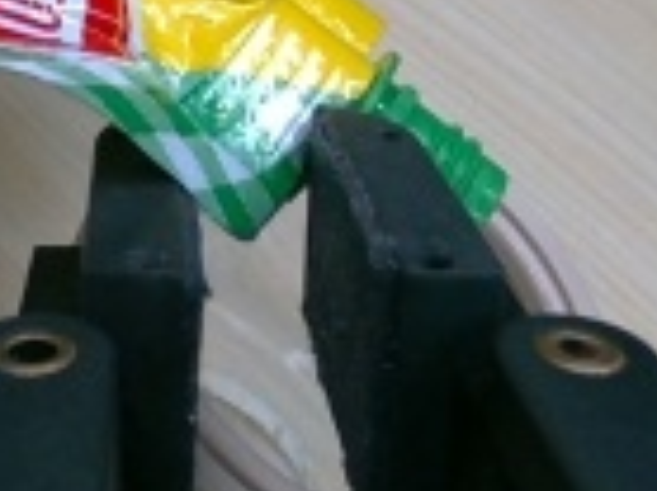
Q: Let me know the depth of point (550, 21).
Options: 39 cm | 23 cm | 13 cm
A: 39 cm
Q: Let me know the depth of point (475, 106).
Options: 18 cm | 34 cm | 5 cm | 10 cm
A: 34 cm
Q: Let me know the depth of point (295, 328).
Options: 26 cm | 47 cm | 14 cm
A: 26 cm
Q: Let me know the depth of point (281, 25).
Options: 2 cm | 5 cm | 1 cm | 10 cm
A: 10 cm
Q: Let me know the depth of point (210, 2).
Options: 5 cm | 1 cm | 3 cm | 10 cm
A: 10 cm
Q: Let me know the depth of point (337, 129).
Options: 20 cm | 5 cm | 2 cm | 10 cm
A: 10 cm
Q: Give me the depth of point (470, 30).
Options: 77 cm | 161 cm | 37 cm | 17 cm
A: 37 cm
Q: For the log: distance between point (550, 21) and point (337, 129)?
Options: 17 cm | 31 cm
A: 31 cm
